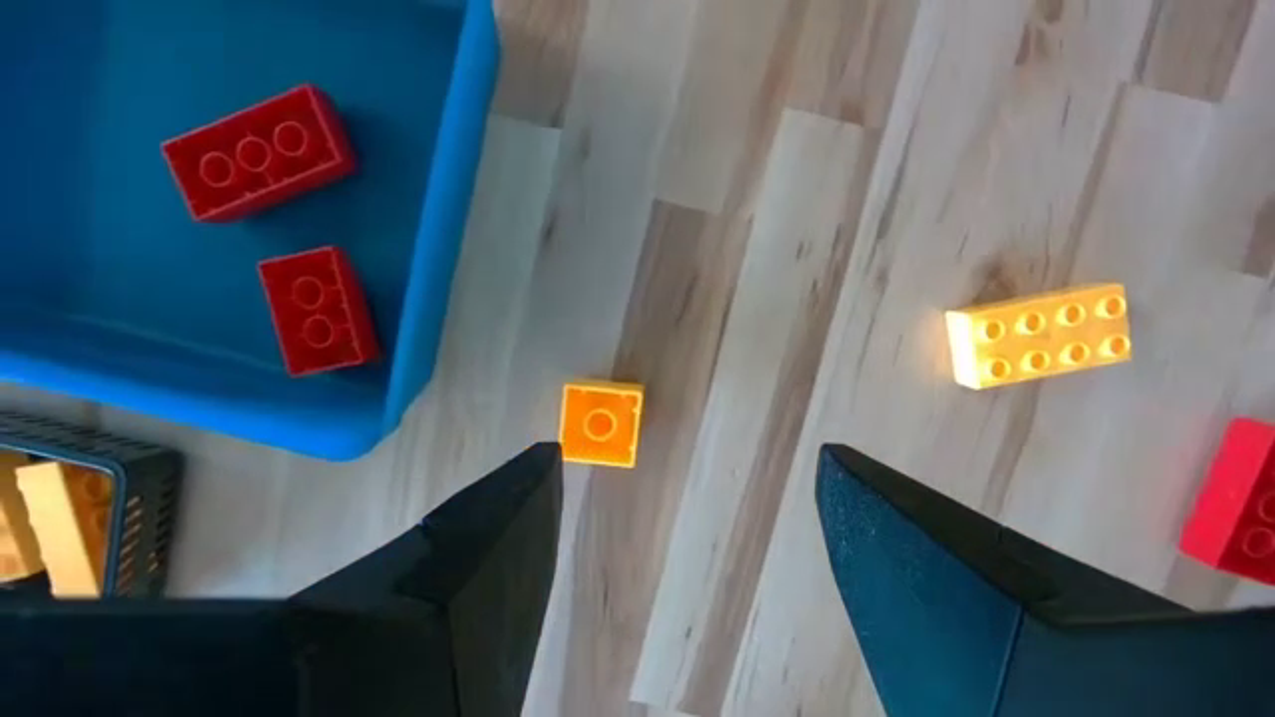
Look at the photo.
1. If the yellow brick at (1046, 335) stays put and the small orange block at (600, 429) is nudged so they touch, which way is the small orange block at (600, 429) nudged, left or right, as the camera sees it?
right
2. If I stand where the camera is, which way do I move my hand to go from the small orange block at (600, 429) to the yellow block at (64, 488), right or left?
left
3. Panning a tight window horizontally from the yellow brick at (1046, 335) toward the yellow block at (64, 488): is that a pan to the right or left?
left
